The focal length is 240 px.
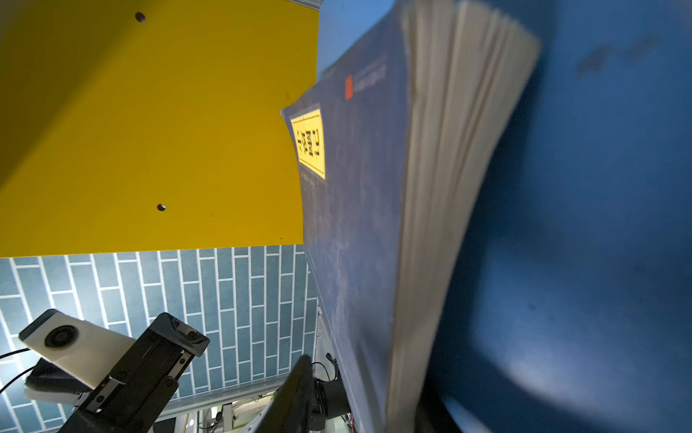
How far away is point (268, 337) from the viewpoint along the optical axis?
2.528 feet

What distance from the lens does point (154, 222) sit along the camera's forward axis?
209mm

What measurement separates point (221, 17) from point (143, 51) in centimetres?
6.1

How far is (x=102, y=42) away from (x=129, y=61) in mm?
16

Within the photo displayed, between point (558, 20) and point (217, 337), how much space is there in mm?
858

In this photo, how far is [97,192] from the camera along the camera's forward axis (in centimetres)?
19.0

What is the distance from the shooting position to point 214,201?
0.727ft

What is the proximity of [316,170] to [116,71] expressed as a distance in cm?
16.6

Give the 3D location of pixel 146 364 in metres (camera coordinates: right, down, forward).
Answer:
(-0.225, 0.141, 0.266)

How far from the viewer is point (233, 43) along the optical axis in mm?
197

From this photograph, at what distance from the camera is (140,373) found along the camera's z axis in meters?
0.262

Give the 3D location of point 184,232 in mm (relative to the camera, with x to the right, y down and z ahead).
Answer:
(-150, 5, 219)

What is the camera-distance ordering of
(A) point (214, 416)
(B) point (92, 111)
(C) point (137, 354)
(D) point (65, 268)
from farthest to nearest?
(A) point (214, 416)
(D) point (65, 268)
(C) point (137, 354)
(B) point (92, 111)

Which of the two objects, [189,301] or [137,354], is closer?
[137,354]

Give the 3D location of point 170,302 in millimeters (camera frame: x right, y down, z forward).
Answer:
(-472, 185, 634)

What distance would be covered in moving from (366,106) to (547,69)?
0.129 ft

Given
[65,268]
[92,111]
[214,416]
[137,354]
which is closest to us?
[92,111]

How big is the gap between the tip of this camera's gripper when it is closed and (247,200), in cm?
18.4

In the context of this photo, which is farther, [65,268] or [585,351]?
[65,268]

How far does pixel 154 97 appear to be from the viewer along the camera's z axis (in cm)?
18.8

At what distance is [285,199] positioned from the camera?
0.245 m

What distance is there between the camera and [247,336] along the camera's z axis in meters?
0.743

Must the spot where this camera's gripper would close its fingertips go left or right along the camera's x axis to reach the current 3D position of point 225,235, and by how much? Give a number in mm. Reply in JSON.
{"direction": "left", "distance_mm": 119}

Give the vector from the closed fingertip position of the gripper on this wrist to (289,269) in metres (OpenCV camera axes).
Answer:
(-0.185, 0.072, 0.637)

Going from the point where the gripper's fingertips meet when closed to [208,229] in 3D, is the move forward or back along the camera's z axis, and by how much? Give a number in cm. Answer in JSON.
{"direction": "forward", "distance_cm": 13.2}

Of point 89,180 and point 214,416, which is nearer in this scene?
point 89,180

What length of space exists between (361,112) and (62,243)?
0.260 meters
